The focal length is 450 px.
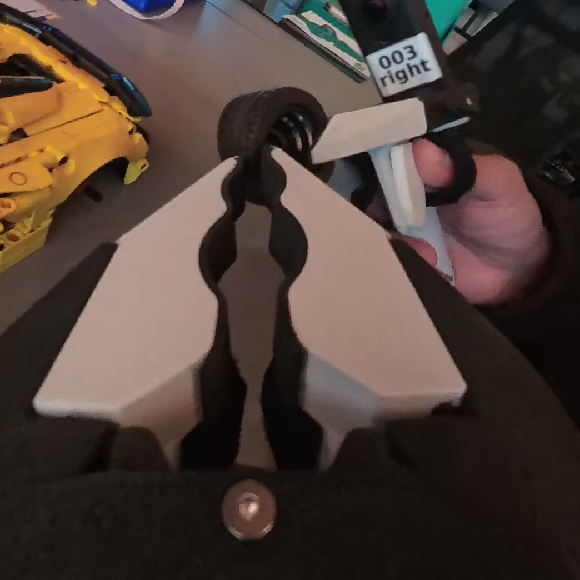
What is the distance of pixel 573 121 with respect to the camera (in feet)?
3.308

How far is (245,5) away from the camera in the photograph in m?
0.625

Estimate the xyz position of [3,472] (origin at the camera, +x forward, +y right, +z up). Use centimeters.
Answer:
(6.0, -3.6, -2.2)

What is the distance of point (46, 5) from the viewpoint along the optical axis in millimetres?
328

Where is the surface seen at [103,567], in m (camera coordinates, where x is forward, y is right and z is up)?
(0.051, -0.019, -0.027)

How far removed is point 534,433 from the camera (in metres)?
0.069

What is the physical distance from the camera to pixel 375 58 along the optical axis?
0.264 m

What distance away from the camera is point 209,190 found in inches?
4.24

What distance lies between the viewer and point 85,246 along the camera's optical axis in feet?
0.706

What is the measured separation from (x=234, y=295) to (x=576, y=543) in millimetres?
203

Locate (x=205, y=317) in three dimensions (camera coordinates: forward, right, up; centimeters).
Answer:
(8.0, -1.5, -0.4)

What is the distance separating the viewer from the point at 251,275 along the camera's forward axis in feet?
0.880

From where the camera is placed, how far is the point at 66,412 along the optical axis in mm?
66
